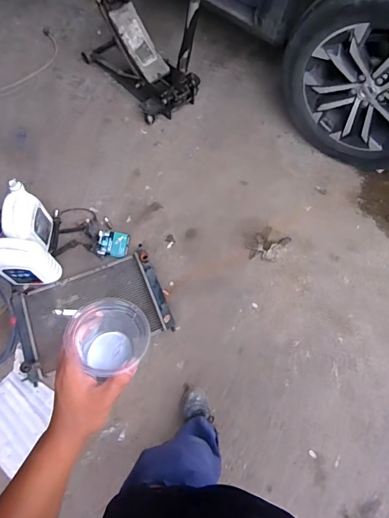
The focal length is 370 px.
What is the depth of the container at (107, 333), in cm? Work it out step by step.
Endpoints: (63, 340), (150, 339)
Actual size ~ 10.4 cm
Size in pixels = sqrt((150 - 63)**2 + (340 - 339)**2) = 87 px
Depth = focal length * actual size / size in pixels = 370 * 10.4 / 87 = 44.2 cm
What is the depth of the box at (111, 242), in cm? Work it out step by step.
Endpoints: (97, 241), (128, 246)
Actual size ~ 13.3 cm
Size in pixels = sqrt((128 - 97)**2 + (246 - 241)**2) = 31 px
Depth = focal length * actual size / size in pixels = 370 * 13.3 / 31 = 158.7 cm
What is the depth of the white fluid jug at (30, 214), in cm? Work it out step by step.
Endpoints: (9, 180), (48, 250)
Actual size ~ 31.0 cm
Size in pixels = sqrt((48 - 9)**2 + (250 - 180)**2) = 80 px
Depth = focal length * actual size / size in pixels = 370 * 31.0 / 80 = 143.4 cm
